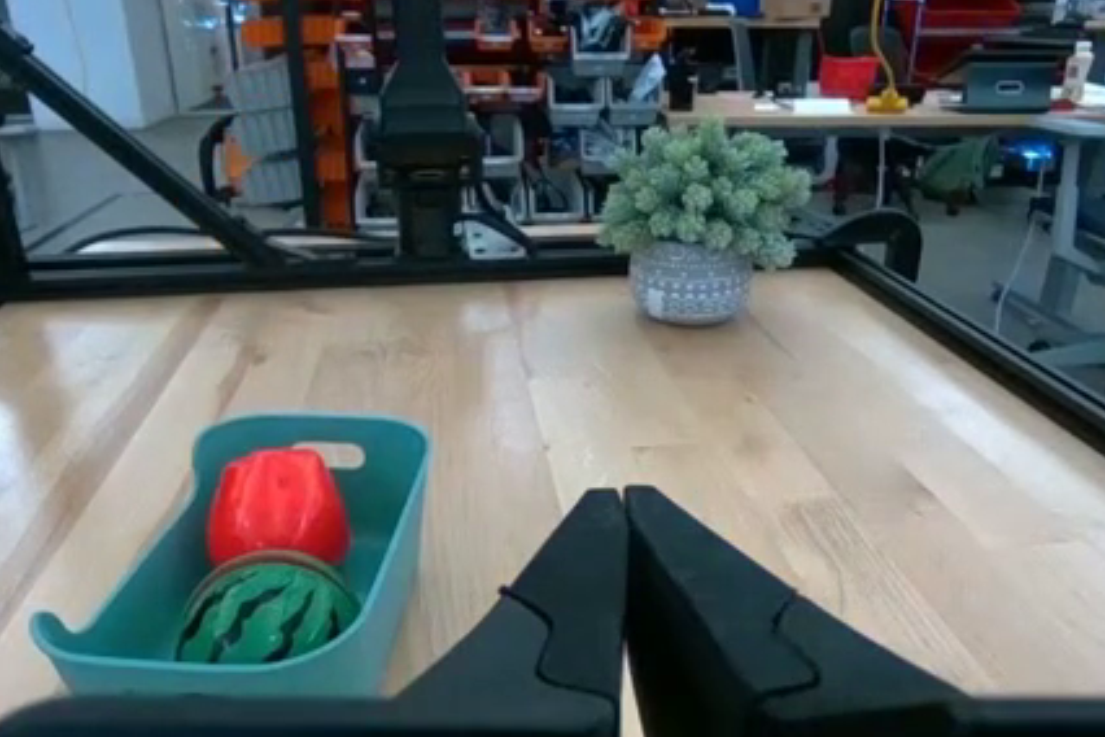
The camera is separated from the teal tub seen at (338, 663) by twenty-four centimetres.
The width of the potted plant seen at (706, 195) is thirteen centimetres.
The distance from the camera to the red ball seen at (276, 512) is thirty-two centimetres.
